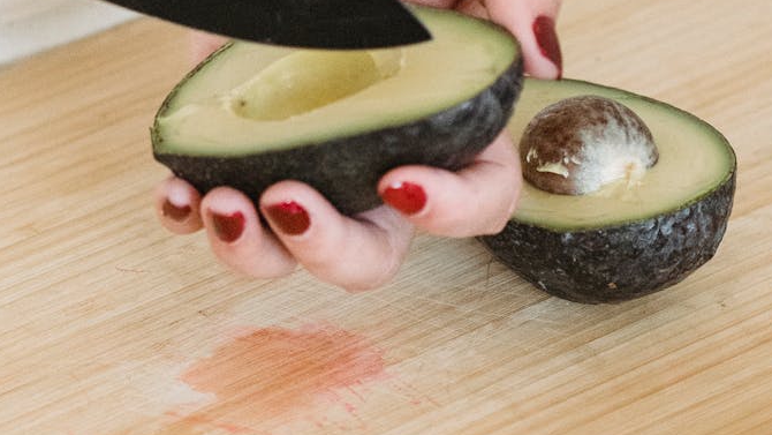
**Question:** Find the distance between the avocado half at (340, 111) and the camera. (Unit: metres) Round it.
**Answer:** 0.65

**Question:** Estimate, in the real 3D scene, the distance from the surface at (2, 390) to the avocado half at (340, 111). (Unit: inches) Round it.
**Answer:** 5

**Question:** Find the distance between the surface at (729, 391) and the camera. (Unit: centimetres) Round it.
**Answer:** 68

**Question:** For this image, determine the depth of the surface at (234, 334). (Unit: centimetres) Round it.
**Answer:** 72

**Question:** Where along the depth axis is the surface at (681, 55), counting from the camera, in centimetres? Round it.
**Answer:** 84

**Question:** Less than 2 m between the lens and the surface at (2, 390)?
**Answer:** Yes

